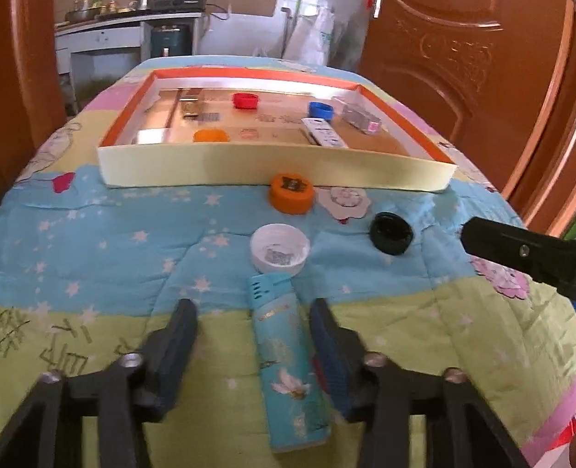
Q1. I need the actual distance from the white cap seen at (279, 249) to the orange cap seen at (291, 193), not the on-screen one. Measure in centimeters. Round it.
A1. ~5 centimetres

Q2. I need the actual distance from the light blue lighter seen at (289, 366) to the shallow box seen at (270, 170), not the on-screen one. Measure in centimeters. Round it.
A2. ~13 centimetres

Q3. I need the actual distance from the black cap seen at (391, 233) to the kitchen counter seen at (128, 26), not the on-screen one. Measure in centimeters. Round it.
A3. ~180 centimetres

Q4. I need the actual distance from the spot at (275, 5) to the spot at (497, 257), not the on-screen one. Measure in centimeters. Round it.
A4. ~228 centimetres

Q5. I need the actual distance from the spot at (14, 270) to the spot at (134, 249), not the on-screen one. Measure in centimeters. Round it.
A5. ~8 centimetres

Q6. I need the actual distance from the spot at (232, 210) to the spot at (194, 43), not the on-screen one. Measure in centimeters. Round it.
A6. ~171 centimetres

